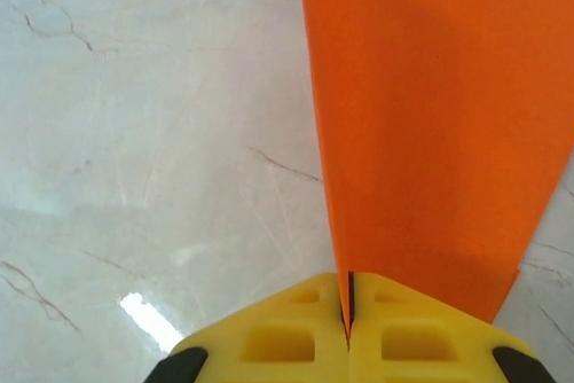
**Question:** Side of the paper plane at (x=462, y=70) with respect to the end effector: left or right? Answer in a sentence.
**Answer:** The paper plane at (x=462, y=70) is positioned to the gripper's right.

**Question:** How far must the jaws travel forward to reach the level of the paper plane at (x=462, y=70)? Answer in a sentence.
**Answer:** The forward distance from the fingertips along the gripper's axis to the paper plane at (x=462, y=70) is 40 mm.

